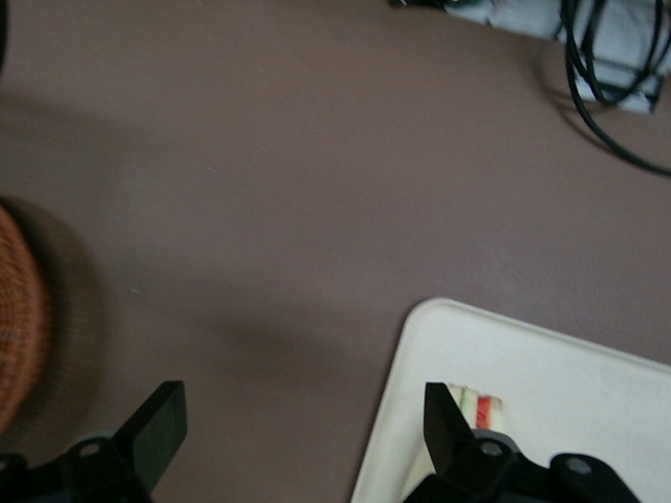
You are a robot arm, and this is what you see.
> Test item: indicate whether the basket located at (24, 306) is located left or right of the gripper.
left
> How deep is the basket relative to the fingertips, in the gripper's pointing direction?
0.182 m
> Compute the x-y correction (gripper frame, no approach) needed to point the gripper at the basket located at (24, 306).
0.255 m left, 0.020 m down
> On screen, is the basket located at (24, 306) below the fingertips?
no
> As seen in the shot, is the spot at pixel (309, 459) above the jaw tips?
no
